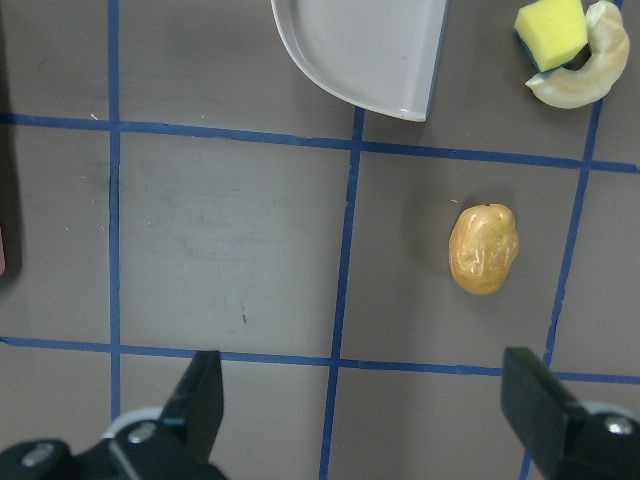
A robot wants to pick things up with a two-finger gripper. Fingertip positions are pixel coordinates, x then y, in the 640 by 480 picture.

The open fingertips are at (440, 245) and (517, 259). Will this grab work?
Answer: Yes

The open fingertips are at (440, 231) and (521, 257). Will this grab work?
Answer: Yes

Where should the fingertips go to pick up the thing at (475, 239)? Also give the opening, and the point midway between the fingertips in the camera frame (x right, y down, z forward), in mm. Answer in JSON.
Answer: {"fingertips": [[445, 278], [516, 220]], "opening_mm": 90, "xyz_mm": [153, 11, 467]}

